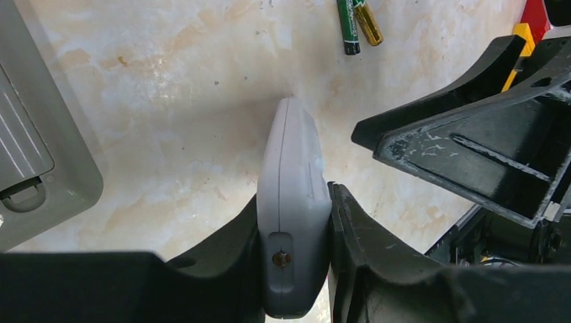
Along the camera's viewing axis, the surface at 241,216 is 11.2 cm out.
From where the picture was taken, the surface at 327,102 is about 24.7 cm away.
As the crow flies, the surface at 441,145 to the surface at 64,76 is 16.5 cm.
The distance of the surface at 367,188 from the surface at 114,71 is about 20.7 cm.
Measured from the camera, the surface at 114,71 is 15.6 cm away.
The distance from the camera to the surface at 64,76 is 14.5 cm.
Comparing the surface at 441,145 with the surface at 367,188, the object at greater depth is the surface at 367,188.
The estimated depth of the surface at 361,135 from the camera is 20.6 cm.
